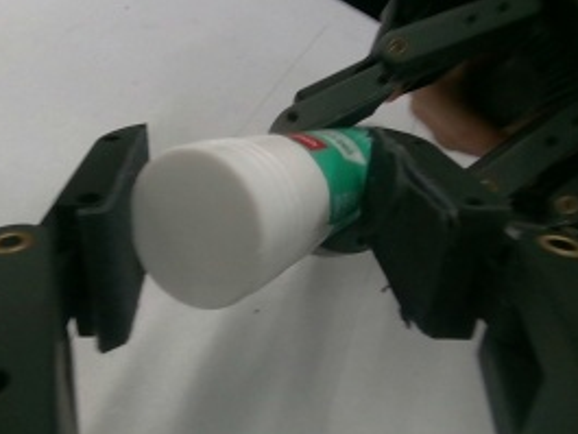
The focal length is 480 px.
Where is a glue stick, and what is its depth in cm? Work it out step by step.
Pixel: (241, 201)
Endpoints: (248, 139), (260, 287)
Apparent span = √((260 − 248)² + (287 − 139)²) = 148 px
Real span ≈ 2.8 cm
Distance from the camera = focal length × real span ÷ apparent span = 480 × 2.8 ÷ 148 = 9.1 cm
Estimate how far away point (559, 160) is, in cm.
13.2
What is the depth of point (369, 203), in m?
0.11
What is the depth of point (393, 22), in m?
0.14
